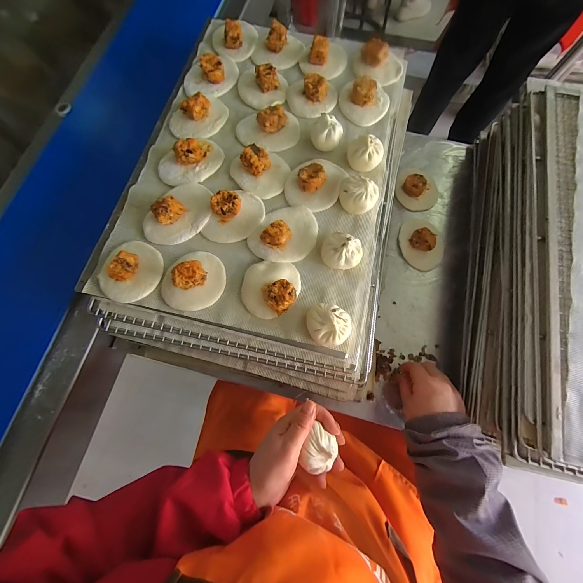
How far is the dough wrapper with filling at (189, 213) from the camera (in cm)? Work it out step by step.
Edges: (145, 238), (211, 192)
Real size ≈ 11.9 cm
Apparent size = sqrt((211 - 145)^2 + (238 - 192)^2) = 80 px
Focal length ≈ 270 px
Depth = focal length * real size / apparent size = 270 * 11.9 / 80 = 40.2 cm
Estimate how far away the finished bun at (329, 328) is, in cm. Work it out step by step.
Edges: (306, 325), (352, 325)
Real size ≈ 5.9 cm
Apparent size = 352 - 306 = 46 px
Depth = focal length * real size / apparent size = 270 * 5.9 / 46 = 34.6 cm
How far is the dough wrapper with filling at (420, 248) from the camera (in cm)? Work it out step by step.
Edges: (420, 219), (420, 271)
Real size ≈ 9.9 cm
Apparent size = 271 - 219 = 52 px
Depth = focal length * real size / apparent size = 270 * 9.9 / 52 = 51.4 cm
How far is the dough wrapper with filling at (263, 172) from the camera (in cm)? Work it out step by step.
Edges: (233, 160), (284, 186)
Real size ≈ 9.1 cm
Apparent size = sqrt((284 - 233)^2 + (186 - 160)^2) = 57 px
Depth = focal length * real size / apparent size = 270 * 9.1 / 57 = 43.1 cm
